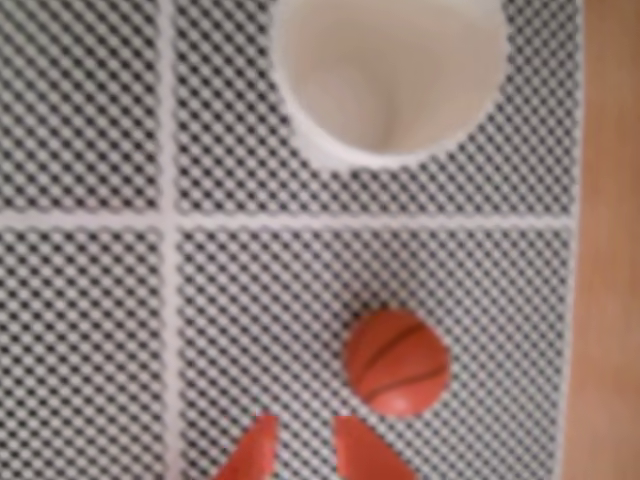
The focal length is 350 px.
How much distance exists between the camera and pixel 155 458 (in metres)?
0.222

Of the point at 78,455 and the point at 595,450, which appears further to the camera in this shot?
the point at 595,450

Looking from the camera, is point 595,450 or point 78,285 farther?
point 595,450

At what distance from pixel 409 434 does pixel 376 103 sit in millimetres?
222

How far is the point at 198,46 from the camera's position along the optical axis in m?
0.204

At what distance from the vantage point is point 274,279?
22.4 centimetres

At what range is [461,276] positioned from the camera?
0.795 ft

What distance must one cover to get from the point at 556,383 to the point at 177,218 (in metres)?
0.299

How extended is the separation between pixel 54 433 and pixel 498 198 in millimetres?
325

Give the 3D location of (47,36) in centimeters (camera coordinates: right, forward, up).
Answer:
(-15.3, 19.2, 11.8)

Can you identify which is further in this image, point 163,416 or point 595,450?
point 595,450

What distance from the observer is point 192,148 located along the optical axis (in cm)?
20.9

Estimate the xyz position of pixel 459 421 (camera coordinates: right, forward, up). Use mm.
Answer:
(103, 254, -129)

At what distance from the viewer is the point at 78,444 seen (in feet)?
0.702

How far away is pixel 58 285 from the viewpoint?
206 millimetres

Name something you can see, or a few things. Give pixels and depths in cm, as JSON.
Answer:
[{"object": "bare wooden strip", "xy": [610, 241], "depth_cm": 26.1}, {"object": "small orange basketball", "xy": [397, 361], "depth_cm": 18.7}, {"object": "cream paper cup", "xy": [390, 75], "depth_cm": 15.6}]

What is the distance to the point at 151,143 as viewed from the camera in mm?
206

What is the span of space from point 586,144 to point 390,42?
0.194 metres
